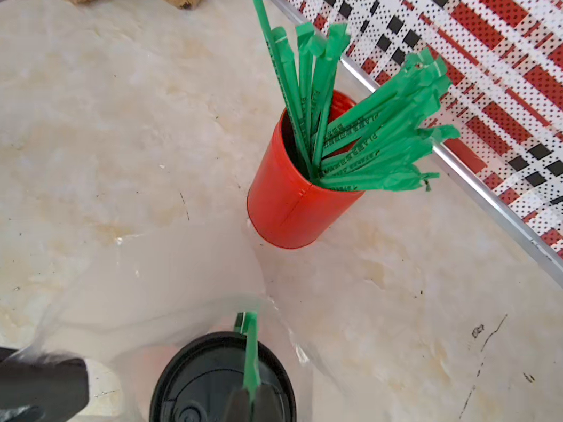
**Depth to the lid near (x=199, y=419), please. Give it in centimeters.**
Roughly 19.8 cm from the viewpoint.

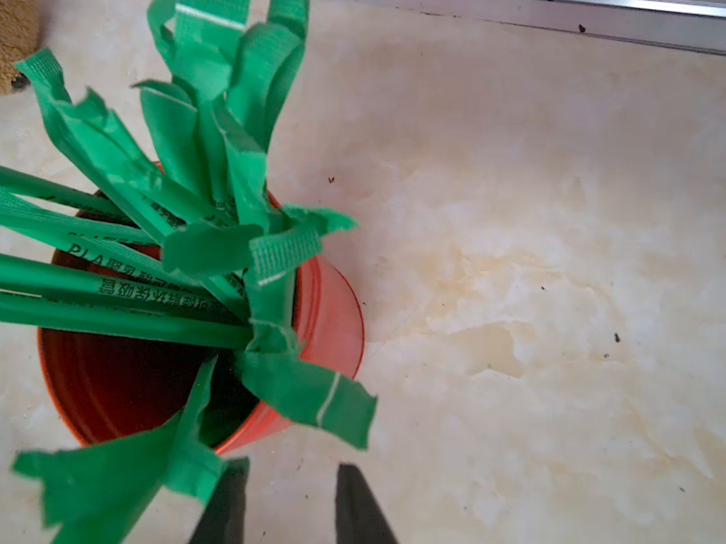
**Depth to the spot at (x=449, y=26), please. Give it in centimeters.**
Roughly 31.9 cm from the viewpoint.

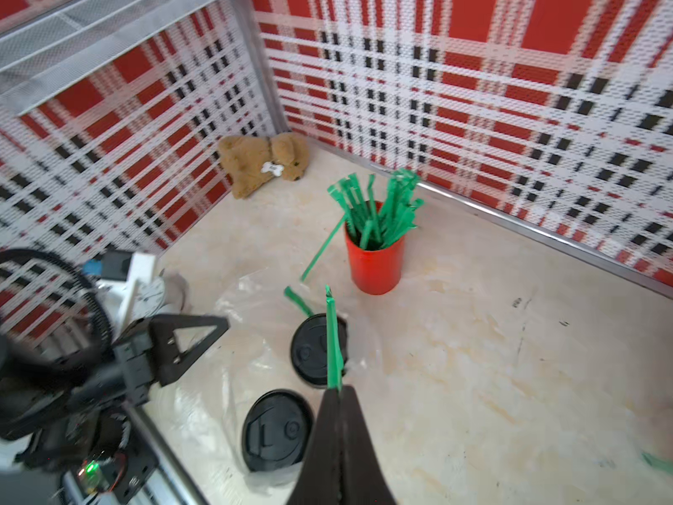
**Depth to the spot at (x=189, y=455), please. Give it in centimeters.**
Roughly 48.2 cm from the viewpoint.

